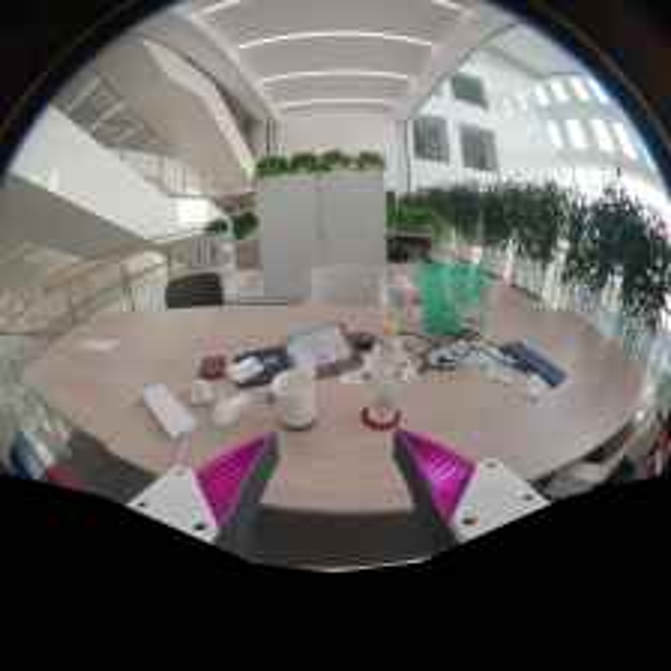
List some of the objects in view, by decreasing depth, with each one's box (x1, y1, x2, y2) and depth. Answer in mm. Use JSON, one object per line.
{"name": "white cabinet", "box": [255, 171, 386, 300], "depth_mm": 2957}
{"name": "black chair", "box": [165, 273, 225, 309], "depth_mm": 1602}
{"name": "white chair", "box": [309, 267, 389, 306], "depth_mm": 1321}
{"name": "green shopping bag", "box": [419, 264, 488, 333], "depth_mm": 858}
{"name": "clear plastic bottle", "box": [389, 276, 413, 344], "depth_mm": 848}
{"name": "black cable", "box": [398, 330, 479, 371], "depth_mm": 828}
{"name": "magazine", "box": [285, 321, 362, 377], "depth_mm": 807}
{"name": "white computer mouse", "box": [213, 392, 249, 425], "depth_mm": 542}
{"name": "white power strip", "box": [144, 383, 195, 437], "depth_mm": 528}
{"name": "white mug", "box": [273, 368, 318, 428], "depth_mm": 483}
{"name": "clear plastic bottle", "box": [368, 321, 404, 425], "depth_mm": 472}

